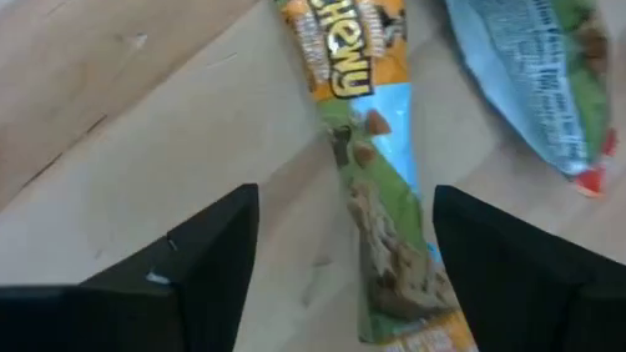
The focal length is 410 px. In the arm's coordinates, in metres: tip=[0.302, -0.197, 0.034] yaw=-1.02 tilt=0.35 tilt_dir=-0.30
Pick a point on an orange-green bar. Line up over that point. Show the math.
Orange-green bar: at (369, 140)
Where the gripper would land: (334, 191)
Gap right in the picture ≈ 0.005 m
Gap up in the picture ≈ 0.017 m
Picture right, in the arm's axes = (cos(yaw), sin(yaw)) = (cos(-1.02), sin(-1.02)) = (0.523, -0.852)
Picture up, in the arm's axes = (-sin(yaw), cos(yaw)) = (0.852, 0.523)
Move = gap right · picture right + gap up · picture up = 0.005 · (0.523, -0.852) + 0.017 · (0.852, 0.523) = (0.017, 0.005) m
Target = tip + move = (0.302, -0.197) + (0.017, 0.005) = (0.319, -0.192) m
Distance to move = √(0.017² + 0.005²) = 0.018 m
Lined up before moving (within 0.02 m)? 0.018 < 0.02, so yes
